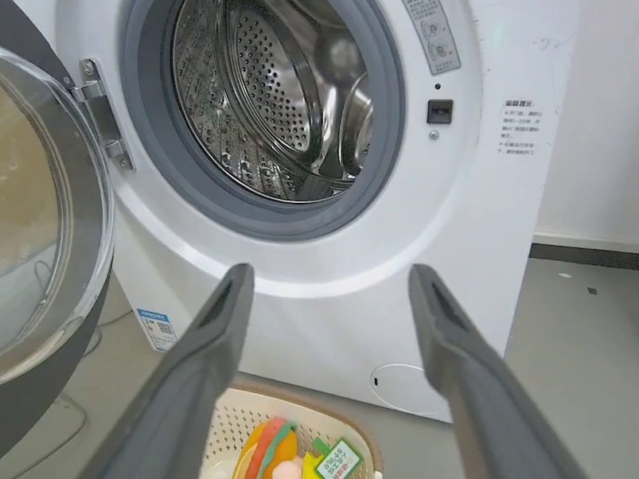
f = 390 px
- Between the surface at <346, 313> and the surface at <161, 425>, which is further from where the shot was taken?
A: the surface at <161, 425> B: the surface at <346, 313>
- B
- Quick one: depth of the surface at <419, 11>?
A: 0.183m B: 0.585m C: 1.048m D: 0.327m
- D
- ok so the surface at <505, 222> and the surface at <318, 477>, which one is further away from the camera in this shot
A: the surface at <318, 477> B: the surface at <505, 222>
- A
- closer one? the surface at <597, 383> / the surface at <88, 87>
A: the surface at <597, 383> B: the surface at <88, 87>
- B
- Q: distance between the surface at <505, 222> and the surface at <597, 383>?
A: 0.904m B: 0.467m
- B
- Say how far the surface at <419, 11> is from the surface at <161, 425>.
A: 0.776m B: 0.359m
- B
